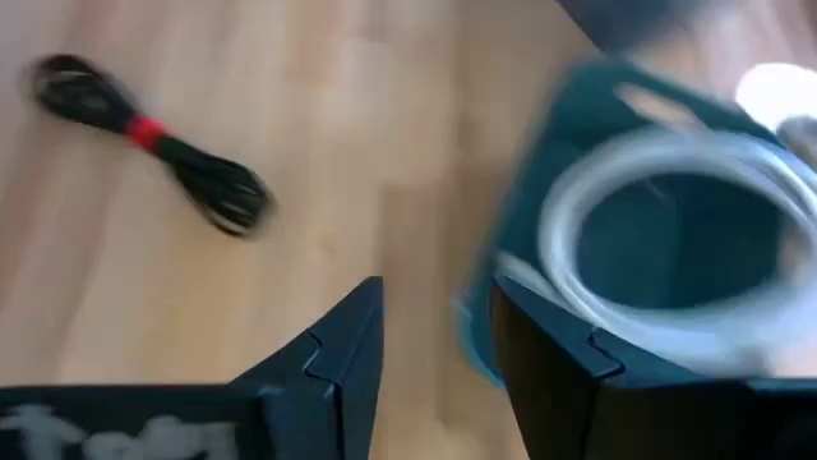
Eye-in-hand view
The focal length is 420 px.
The side-to-side move that centers the gripper on the teal bin @ (664, 219) is 17.2 cm right.
The forward offset of the teal bin @ (664, 219) from the gripper's fingertips along the tool axis is 18.0 cm.
